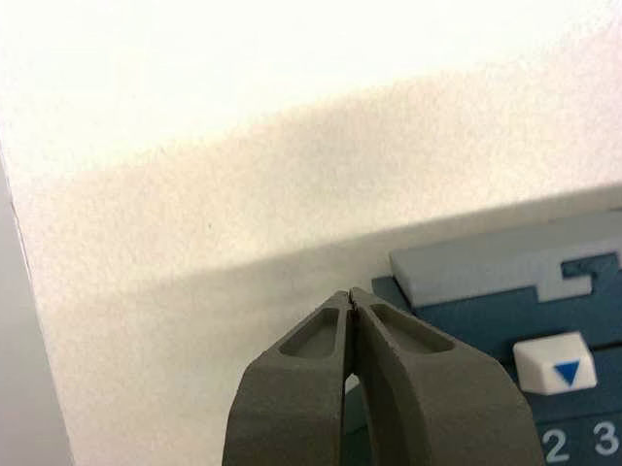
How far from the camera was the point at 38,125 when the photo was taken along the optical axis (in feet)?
0.76

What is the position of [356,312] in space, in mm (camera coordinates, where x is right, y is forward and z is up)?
(13, 122, -23)

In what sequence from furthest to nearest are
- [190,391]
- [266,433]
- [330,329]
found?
1. [190,391]
2. [330,329]
3. [266,433]

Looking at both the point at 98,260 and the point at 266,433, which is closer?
the point at 266,433

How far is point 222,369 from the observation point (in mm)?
225

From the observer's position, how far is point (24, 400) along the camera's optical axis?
0.23 m

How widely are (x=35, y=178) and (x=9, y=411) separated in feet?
0.42

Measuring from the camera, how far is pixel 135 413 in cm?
23.1

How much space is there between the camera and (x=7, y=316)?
0.758 feet

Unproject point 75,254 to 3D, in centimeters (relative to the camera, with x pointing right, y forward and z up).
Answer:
(-12.8, 23.2, -1.2)

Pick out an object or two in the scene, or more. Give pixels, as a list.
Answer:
- blue triangle [570,371]

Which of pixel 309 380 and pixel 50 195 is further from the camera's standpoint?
pixel 50 195

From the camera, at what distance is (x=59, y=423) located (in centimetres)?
23.5

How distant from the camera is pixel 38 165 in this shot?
23.2 cm

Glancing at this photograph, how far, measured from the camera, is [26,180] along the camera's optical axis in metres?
0.23

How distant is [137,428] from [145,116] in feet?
0.56

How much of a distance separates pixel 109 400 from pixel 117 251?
3.25 inches

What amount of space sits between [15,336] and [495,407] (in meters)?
0.25
